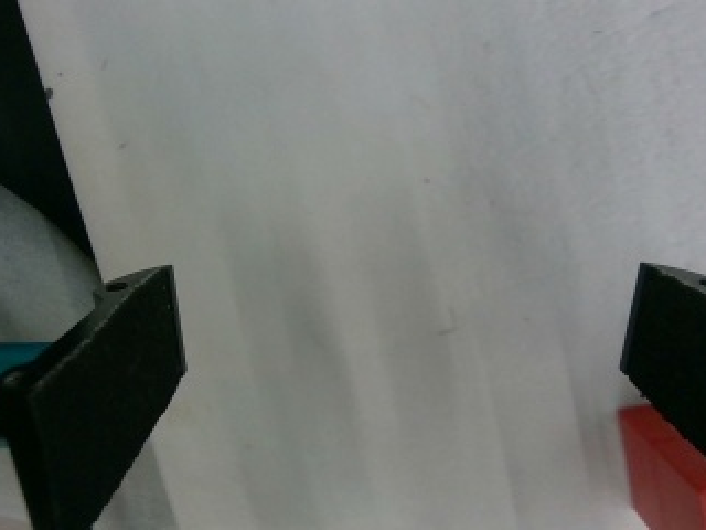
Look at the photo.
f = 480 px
Give the depth of the small red block at <674, 469> relative to the camera. Roughly is fine. 11 centimetres
